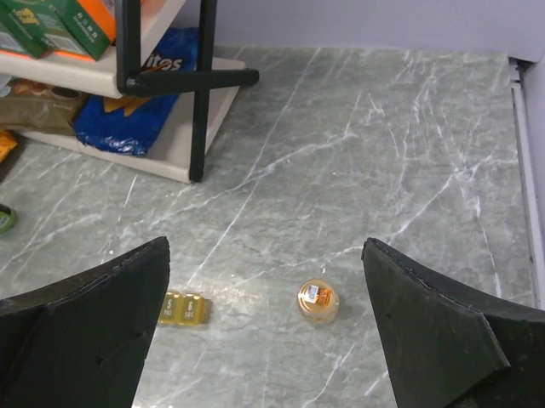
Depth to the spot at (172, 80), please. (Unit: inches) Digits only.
16
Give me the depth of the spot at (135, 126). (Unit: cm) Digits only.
53
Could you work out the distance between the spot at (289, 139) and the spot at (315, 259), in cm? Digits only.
21
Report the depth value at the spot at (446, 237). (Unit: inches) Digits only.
18
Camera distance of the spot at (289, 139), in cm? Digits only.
56
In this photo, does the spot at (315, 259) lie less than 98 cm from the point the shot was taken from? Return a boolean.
True
